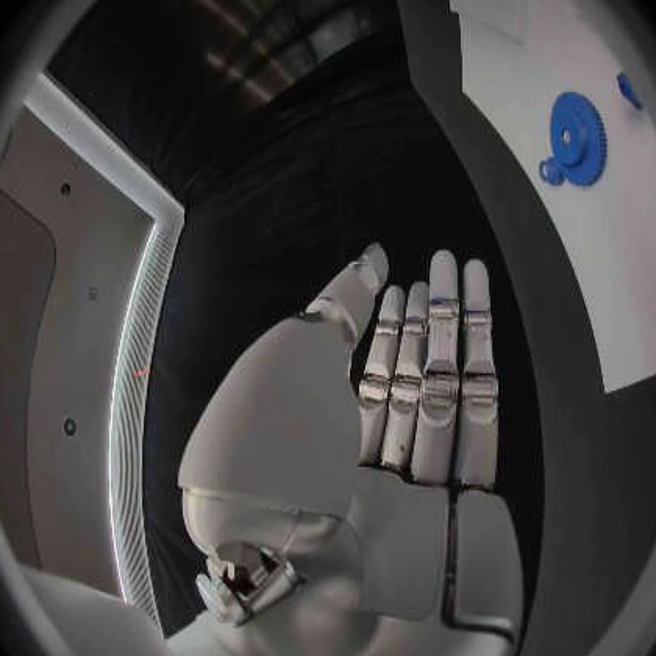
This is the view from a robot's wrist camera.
Q: Compare the spot at pixel (411, 210) with the spot at pixel (519, 438): which one is closer to the camera?
a. the spot at pixel (519, 438)
b. the spot at pixel (411, 210)
A: a.
Q: does the camera sit more than 0.6 metres from the spot at pixel (167, 385)
a. Yes
b. No
A: a.
Q: Estimate the camera's range to the spot at pixel (147, 306).
a. 1.4 metres
b. 4.8 metres
c. 2.6 metres
d. 9.0 metres
A: a.
Q: Tell me if the spot at pixel (153, 408) is farther away than the spot at pixel (266, 256).
a. No
b. Yes
A: b.
Q: What distance is there between the spot at pixel (261, 164) and the spot at pixel (167, 385)?
a. 2.5 metres
b. 1.3 metres
A: b.
Q: What depth would a depth sensor at the camera report for the spot at pixel (261, 164)?
a. 0.2 metres
b. 0.7 metres
c. 1.2 metres
d. 0.4 metres
A: c.
Q: How far is the spot at pixel (519, 438) to the spot at pixel (153, 408)?
a. 1.3 metres
b. 0.8 metres
c. 2.0 metres
A: c.
